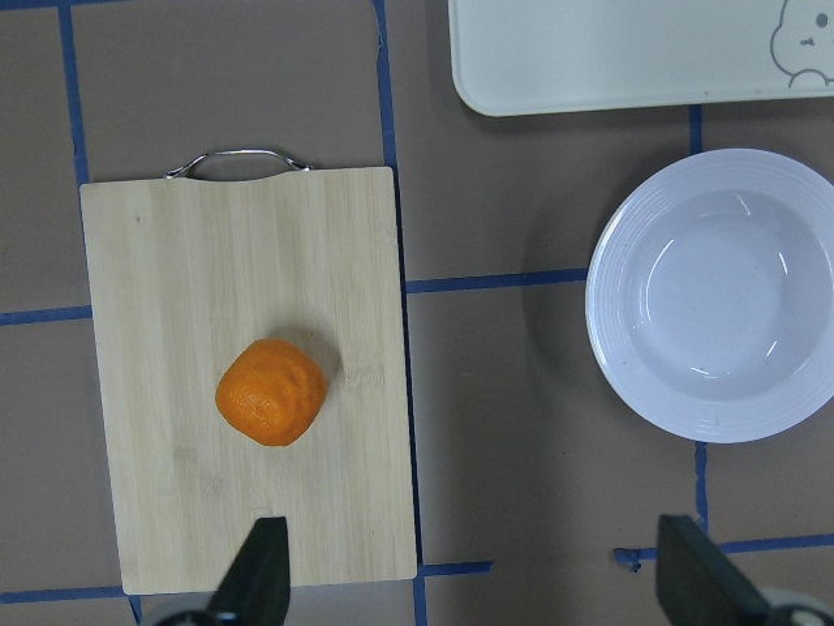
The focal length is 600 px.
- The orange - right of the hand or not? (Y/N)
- N
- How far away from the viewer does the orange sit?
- 42.8 centimetres
